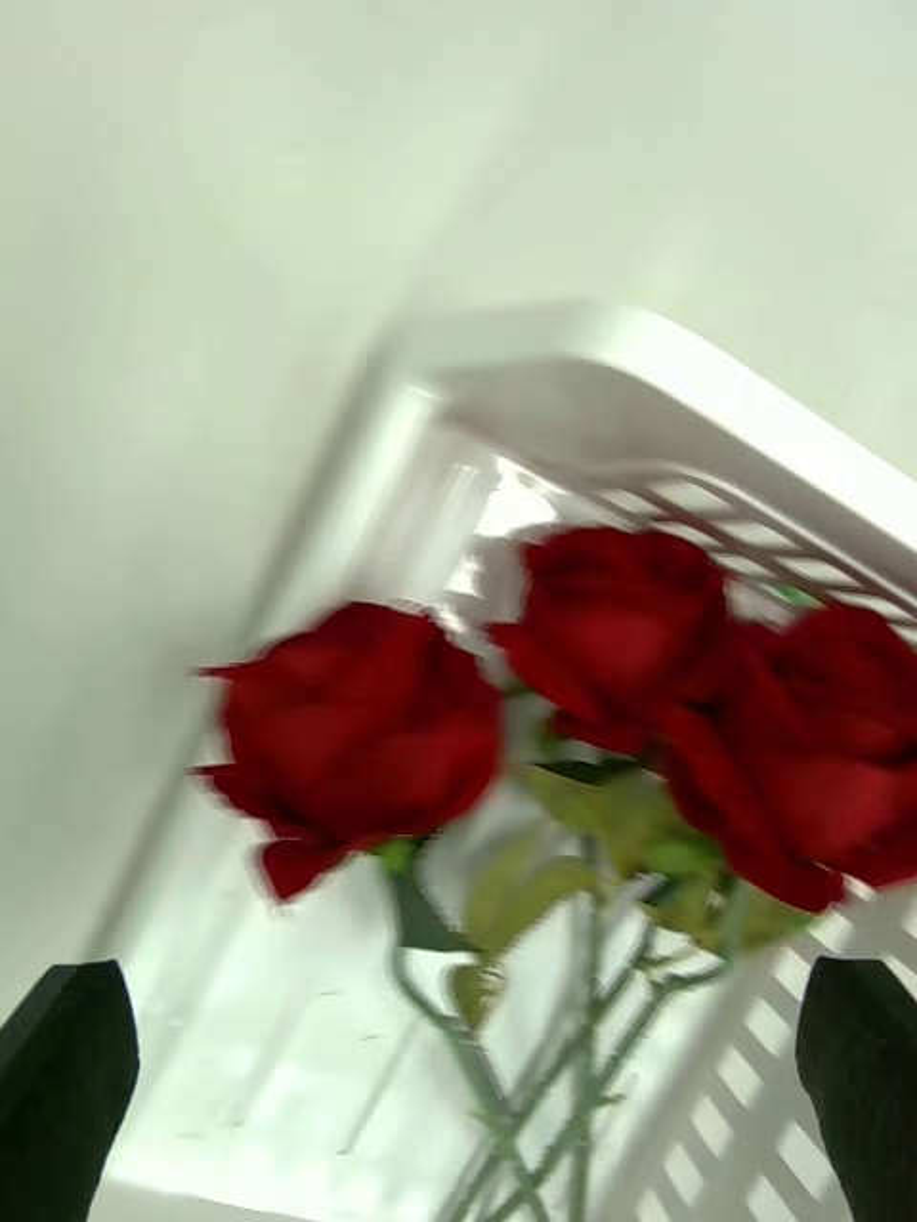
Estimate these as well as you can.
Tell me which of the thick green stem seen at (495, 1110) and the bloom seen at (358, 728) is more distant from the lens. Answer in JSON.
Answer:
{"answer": "thick green stem"}
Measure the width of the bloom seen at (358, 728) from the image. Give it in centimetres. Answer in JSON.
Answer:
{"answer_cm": 7.4}
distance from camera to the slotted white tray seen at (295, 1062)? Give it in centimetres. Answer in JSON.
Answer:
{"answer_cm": 29.8}
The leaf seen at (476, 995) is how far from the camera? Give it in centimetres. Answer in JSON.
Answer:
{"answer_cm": 27.9}
